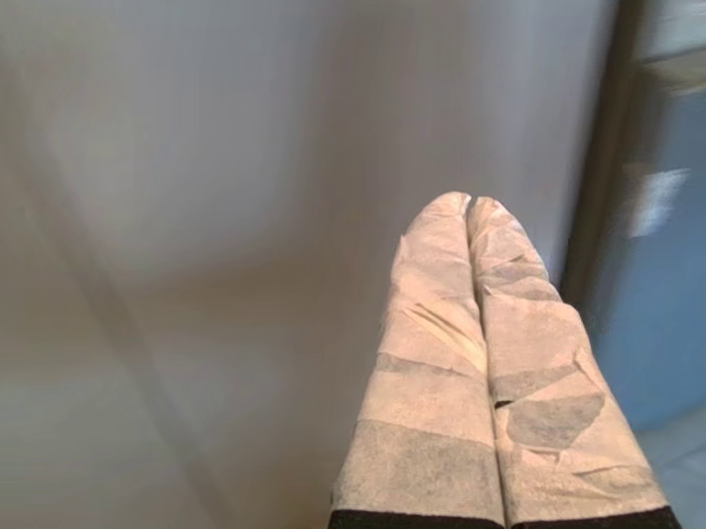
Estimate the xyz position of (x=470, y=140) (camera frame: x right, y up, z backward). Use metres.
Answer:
(0.115, 0.121, -0.622)

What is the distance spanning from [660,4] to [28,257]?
58.9 cm

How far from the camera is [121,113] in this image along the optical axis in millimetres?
477

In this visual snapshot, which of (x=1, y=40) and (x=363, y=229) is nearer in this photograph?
(x=1, y=40)

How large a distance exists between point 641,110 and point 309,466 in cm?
63.1

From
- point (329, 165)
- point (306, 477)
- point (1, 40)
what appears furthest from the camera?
point (306, 477)

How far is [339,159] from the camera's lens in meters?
0.577

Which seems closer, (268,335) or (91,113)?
(91,113)

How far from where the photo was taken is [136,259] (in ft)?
1.862

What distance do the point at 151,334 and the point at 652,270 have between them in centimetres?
56.7

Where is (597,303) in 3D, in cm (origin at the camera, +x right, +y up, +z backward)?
(31.5, -5.1, -81.2)

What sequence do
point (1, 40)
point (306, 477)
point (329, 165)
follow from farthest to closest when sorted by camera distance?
1. point (306, 477)
2. point (329, 165)
3. point (1, 40)

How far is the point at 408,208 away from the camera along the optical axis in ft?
2.113

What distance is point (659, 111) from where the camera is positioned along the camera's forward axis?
60.5cm

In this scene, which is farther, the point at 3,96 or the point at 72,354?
the point at 72,354

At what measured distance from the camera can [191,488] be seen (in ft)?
2.752

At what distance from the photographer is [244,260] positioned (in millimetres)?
615

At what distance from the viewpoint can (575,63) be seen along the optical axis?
607 millimetres

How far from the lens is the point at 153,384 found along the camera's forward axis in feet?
2.235

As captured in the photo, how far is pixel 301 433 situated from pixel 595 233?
0.453m

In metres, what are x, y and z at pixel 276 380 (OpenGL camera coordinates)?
(-0.087, -0.133, -0.757)

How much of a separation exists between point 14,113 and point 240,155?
160 millimetres

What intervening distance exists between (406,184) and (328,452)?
449mm
